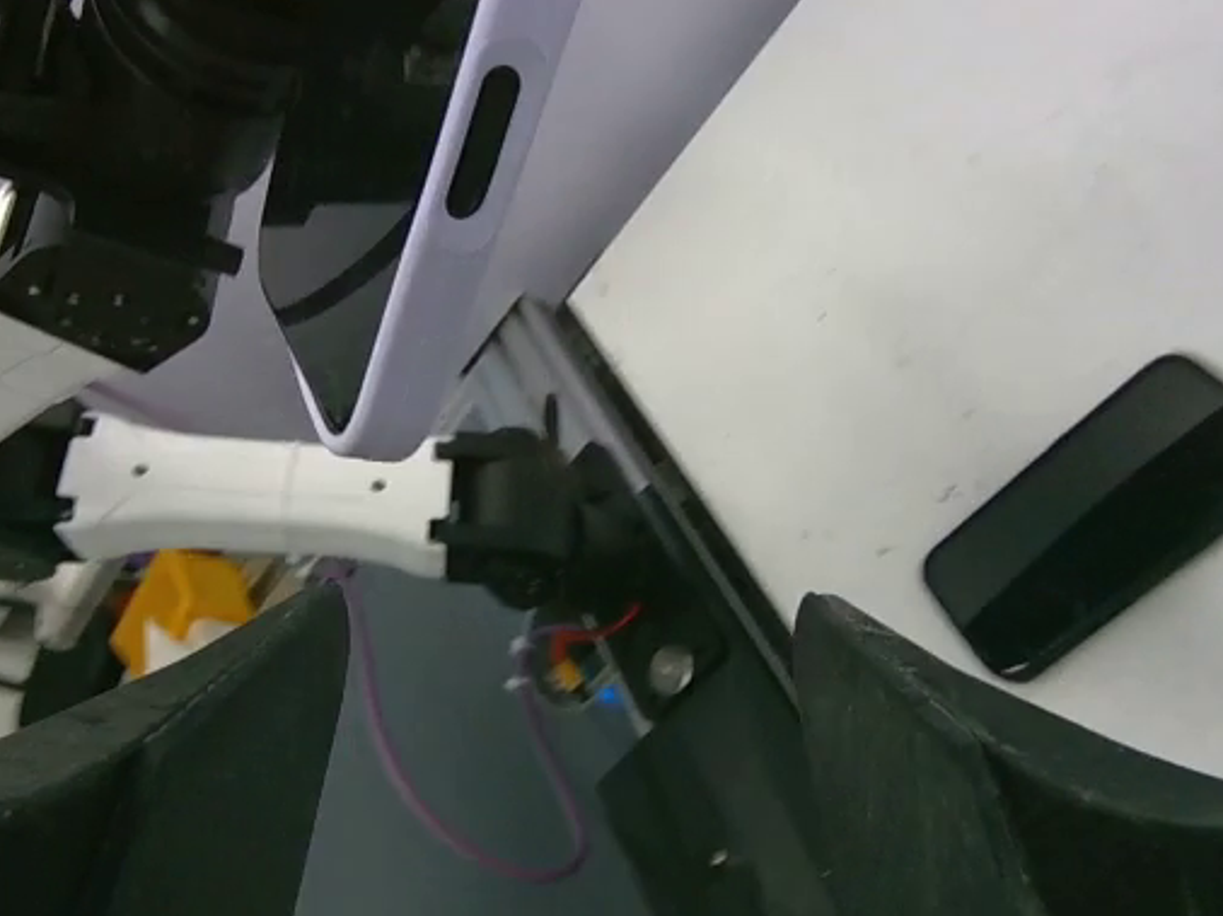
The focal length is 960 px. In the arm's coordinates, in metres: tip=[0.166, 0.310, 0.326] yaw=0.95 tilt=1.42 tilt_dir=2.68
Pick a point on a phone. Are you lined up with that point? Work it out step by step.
Phone: at (1171, 460)
Going straight down, the gripper lands at: (1190, 825)
Error right in the image ≈ 0.032 m
Error up in the image ≈ 0.139 m
Image right, in the arm's axes = (cos(yaw), sin(yaw)) = (cos(0.95), sin(0.95)) = (0.582, 0.813)
Image up, in the arm's axes = (-sin(yaw), cos(yaw)) = (-0.813, 0.582)
Move = error right × image right + error up × image up = 0.032 × (0.582, 0.813) + 0.139 × (-0.813, 0.582) = (-0.094, 0.107) m
New position = tip + move = (0.166, 0.310) + (-0.094, 0.107) = (0.072, 0.417) m
Length of the move = √((-0.094)² + 0.107²) = 0.142 m
Lined up (within 0.02 m)? 0.142 ≥ 0.02, so no
